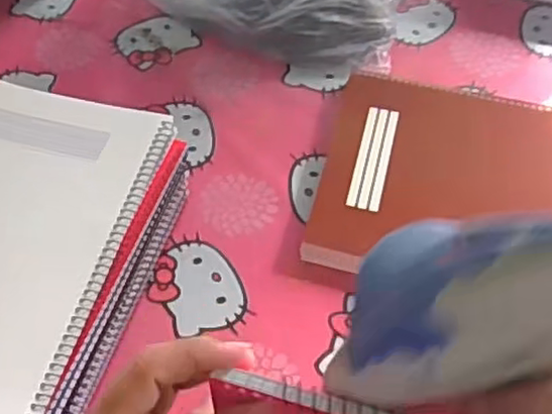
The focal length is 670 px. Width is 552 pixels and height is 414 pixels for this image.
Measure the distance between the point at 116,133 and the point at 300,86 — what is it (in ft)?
0.741

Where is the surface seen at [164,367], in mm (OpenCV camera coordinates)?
(-46, 66, 277)

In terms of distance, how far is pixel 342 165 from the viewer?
0.591 m

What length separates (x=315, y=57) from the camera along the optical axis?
667 mm

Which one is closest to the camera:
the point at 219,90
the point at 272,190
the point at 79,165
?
the point at 79,165

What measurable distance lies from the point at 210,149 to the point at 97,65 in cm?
16.5

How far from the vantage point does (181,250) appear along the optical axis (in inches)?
21.94

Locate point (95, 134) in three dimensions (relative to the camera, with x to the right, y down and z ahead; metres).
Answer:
(-0.141, -0.057, 0.510)

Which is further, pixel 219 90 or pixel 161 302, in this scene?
pixel 219 90

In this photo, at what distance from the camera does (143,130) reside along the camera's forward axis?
504mm

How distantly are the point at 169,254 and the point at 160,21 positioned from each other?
0.949 ft

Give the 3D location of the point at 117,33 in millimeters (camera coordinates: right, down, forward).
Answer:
(-171, -187, 699)

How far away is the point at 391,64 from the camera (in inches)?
26.54

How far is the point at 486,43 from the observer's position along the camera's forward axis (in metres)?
0.694

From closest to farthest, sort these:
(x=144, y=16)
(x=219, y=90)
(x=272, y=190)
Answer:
(x=272, y=190), (x=219, y=90), (x=144, y=16)

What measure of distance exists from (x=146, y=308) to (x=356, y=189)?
0.202m

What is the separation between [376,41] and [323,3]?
67 mm

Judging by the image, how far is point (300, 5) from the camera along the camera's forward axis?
659mm

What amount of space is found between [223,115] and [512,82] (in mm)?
282

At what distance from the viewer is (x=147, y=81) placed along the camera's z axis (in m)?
0.662

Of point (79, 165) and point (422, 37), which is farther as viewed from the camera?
point (422, 37)

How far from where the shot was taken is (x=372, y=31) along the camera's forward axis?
2.202 feet

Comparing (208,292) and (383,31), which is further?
(383,31)
